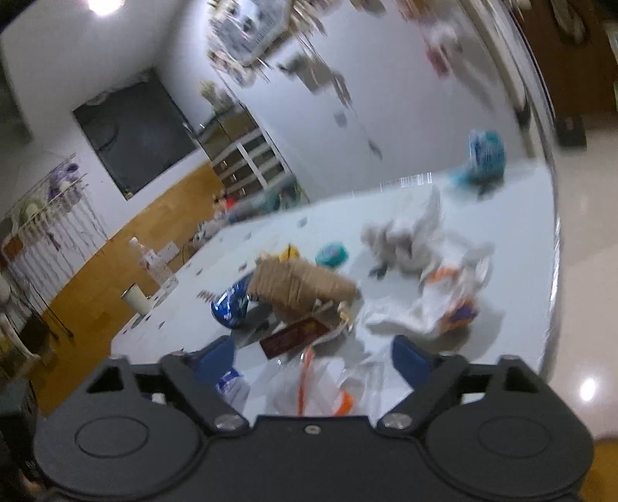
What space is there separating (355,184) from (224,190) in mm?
791

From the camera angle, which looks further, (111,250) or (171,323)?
(111,250)

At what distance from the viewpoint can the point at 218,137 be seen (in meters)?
1.348

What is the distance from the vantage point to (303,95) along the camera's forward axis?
3.650 feet

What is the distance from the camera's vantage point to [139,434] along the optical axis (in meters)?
0.044

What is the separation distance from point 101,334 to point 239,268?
131.5cm

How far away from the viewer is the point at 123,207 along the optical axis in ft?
4.712

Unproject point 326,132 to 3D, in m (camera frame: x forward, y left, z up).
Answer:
(1.194, -0.048, 0.610)

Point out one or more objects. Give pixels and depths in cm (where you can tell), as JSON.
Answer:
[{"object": "clear bag", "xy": [325, 386]}, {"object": "crushed blue can", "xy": [231, 302], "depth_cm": 40.0}]

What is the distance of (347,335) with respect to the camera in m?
0.296

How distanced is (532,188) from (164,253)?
177.9cm

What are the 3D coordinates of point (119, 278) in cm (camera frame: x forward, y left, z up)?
(141.1, 116.4, -6.2)

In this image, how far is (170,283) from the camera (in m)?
0.910

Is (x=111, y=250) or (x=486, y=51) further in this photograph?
(x=111, y=250)

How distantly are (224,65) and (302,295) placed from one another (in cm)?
147.6

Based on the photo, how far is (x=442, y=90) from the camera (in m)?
0.756

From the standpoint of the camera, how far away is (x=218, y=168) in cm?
150.7

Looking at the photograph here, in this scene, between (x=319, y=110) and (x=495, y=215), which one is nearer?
(x=495, y=215)
